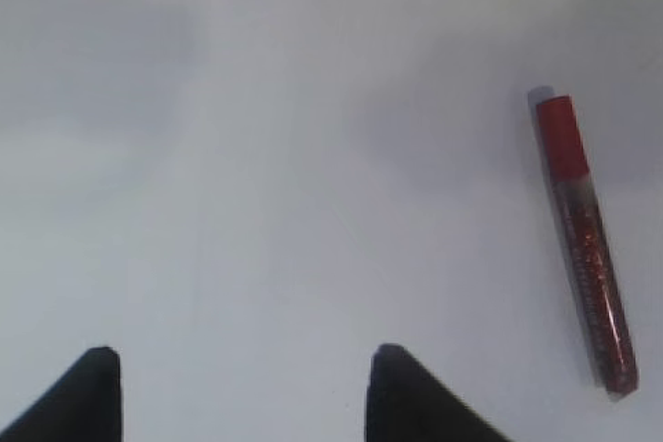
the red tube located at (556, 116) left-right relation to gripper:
right
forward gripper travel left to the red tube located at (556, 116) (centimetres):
16.4
